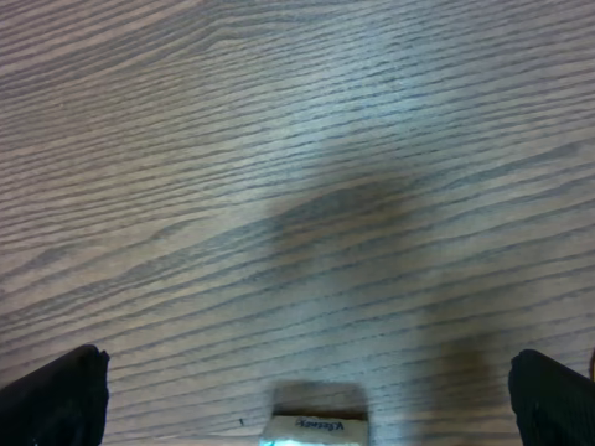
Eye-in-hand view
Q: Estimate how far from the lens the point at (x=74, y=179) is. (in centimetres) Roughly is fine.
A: approximately 22 centimetres
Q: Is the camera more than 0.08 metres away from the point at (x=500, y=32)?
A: yes
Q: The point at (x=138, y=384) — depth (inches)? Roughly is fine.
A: approximately 9 inches
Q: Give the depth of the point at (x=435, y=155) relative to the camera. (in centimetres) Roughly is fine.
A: approximately 18 centimetres
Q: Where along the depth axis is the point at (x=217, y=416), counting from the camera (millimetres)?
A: approximately 225 millimetres
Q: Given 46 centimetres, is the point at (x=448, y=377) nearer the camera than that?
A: yes
